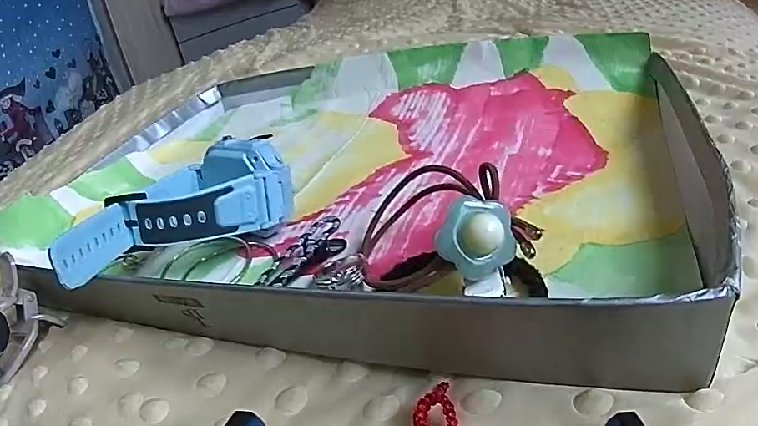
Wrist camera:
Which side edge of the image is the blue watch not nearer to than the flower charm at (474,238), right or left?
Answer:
right
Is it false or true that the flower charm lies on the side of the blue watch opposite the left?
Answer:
true
